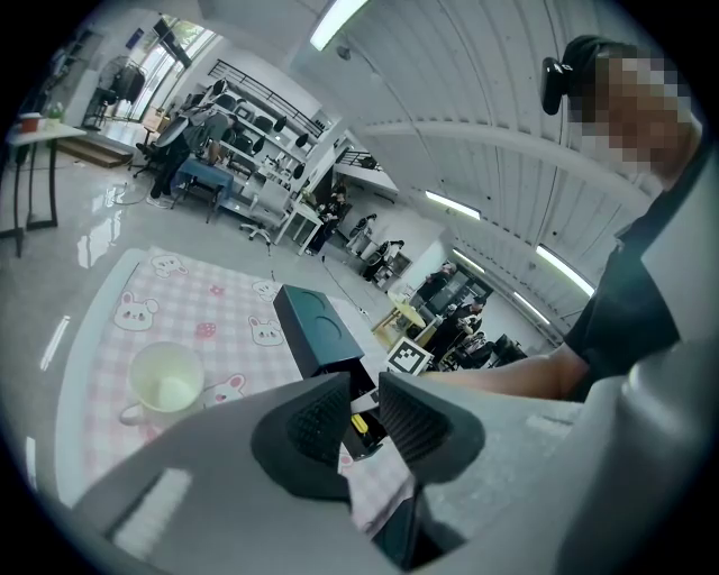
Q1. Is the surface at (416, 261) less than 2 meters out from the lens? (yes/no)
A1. no

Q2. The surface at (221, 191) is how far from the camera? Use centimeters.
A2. Maybe 155.4 centimeters.

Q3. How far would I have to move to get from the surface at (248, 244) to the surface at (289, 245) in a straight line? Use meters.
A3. About 0.978 meters.

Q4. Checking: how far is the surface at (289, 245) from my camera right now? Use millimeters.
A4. The camera is 3002 millimeters from the surface at (289, 245).

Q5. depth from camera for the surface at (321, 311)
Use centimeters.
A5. 44.0 centimeters from the camera.

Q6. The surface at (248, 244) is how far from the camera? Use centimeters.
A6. The depth is 206.7 centimeters.

